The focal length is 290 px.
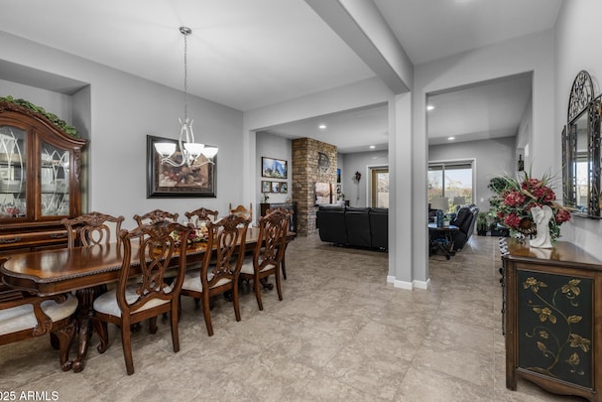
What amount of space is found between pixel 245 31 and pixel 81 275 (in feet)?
8.20

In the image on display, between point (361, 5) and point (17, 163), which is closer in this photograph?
point (361, 5)

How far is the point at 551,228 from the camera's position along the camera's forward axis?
190 centimetres

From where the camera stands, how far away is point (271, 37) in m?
2.94

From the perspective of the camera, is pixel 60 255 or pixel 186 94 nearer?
pixel 60 255

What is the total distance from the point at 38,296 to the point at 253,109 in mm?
4242

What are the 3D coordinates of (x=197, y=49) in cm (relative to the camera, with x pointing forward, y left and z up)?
(319, 113, 167)

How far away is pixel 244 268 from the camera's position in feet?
9.67

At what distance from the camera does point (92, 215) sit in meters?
2.75

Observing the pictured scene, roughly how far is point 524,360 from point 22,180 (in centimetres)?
454

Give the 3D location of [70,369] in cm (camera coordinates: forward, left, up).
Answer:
(190, 150, -111)

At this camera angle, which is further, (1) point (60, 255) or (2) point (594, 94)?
(1) point (60, 255)

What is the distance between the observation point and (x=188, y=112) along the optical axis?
4520 mm

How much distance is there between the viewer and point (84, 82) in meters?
3.44

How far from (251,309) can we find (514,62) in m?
3.64

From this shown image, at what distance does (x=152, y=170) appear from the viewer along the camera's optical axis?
4.09 metres

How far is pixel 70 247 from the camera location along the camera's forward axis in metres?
2.52

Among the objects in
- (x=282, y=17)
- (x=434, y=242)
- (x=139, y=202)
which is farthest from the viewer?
(x=434, y=242)

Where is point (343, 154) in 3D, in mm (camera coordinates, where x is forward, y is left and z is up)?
(10769, -1614, 1747)

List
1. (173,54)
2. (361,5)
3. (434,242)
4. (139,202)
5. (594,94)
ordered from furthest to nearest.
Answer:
(434,242)
(139,202)
(173,54)
(361,5)
(594,94)

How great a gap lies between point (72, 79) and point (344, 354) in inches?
160

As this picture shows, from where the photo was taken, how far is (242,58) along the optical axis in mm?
3405

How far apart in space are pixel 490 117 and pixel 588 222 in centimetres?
503
